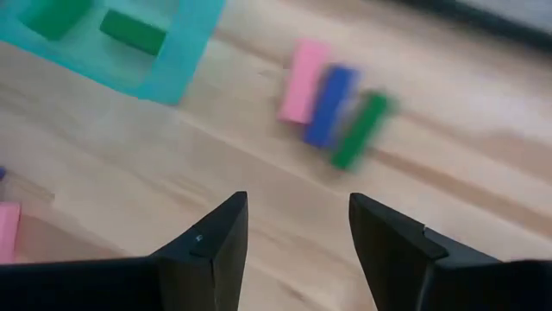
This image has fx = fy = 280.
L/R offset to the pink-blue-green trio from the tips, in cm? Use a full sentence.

I need to move sideways to line up with the pink-blue-green trio, and the move is 3.5 cm to the right.

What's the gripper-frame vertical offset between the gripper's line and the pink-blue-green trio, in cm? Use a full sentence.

From the hand camera's perspective, the pink-blue-green trio is offset from the gripper centerline by 1.8 cm up.

